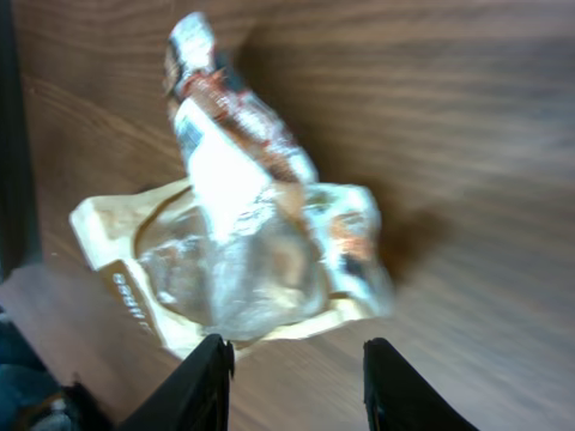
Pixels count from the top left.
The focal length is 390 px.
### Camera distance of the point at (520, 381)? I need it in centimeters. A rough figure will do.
Close to 15cm.

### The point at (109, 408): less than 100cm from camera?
yes

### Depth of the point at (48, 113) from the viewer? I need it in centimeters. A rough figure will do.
Maybe 38cm.

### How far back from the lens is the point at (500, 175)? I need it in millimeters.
The camera is 136mm from the point at (500, 175).

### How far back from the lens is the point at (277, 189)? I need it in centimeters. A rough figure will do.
Looks like 15cm.

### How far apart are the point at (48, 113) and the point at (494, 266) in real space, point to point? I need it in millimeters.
Just about 401mm.

